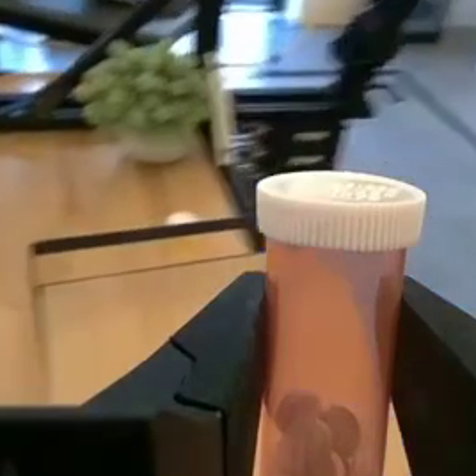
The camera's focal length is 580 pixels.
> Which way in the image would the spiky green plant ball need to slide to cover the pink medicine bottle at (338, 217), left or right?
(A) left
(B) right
B
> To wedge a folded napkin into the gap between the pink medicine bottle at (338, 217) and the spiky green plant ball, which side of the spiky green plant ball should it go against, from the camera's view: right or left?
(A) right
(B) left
A
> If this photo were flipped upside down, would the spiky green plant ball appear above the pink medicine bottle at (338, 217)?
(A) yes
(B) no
B
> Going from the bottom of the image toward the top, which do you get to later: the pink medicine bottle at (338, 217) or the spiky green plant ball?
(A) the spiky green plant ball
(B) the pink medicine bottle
A
